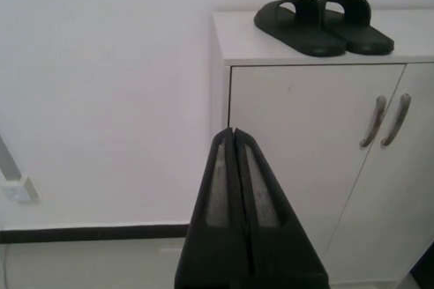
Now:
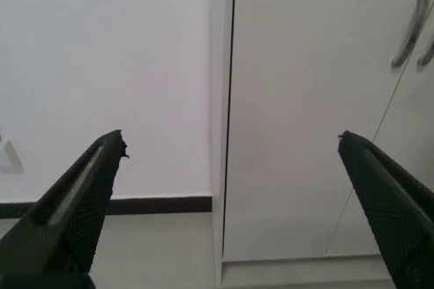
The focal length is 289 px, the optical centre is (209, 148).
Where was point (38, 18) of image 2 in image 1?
[58, 79]
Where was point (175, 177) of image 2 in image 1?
[177, 206]
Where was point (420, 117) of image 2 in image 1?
[385, 180]
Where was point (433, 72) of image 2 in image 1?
[394, 149]
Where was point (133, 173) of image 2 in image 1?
[139, 203]
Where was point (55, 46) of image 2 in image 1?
[72, 101]
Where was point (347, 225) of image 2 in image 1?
[329, 258]
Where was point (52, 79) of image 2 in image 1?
[69, 128]
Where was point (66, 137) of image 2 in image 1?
[80, 174]
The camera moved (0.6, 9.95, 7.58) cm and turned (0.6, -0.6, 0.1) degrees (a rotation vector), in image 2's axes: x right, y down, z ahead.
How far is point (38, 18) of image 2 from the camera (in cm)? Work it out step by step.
Same point in image 1: (58, 79)
Lens distortion: small
Without the rotation = (58, 79) rotated by (-0.6, 0.6, -0.1) degrees = (62, 83)
Shift in y = 83 - 18 = 65 px
Pixels from centre = 83 - 148 = -65 px
Depth = (focal length * move down - pixels from centre * move ahead) / shift = (289 * 9.95 - (-65) * 7.58) / 65 = (2875.55 - (-492.7)) / 65 = 3368.25 / 65 = 51.8 cm
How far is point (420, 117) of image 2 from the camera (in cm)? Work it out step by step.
Same point in image 1: (385, 180)
Lens distortion: small
Without the rotation = (385, 180) rotated by (-0.6, 0.6, -0.1) degrees = (389, 183)
Shift in y = 183 - 117 = 66 px
Pixels from centre = 183 - 148 = 35 px
Depth = (focal length * move down - pixels from centre * move ahead) / shift = (289 * 9.95 - 35 * 7.58) / 66 = (2875.55 - 265.3) / 66 = 2610.25 / 66 = 39.5 cm
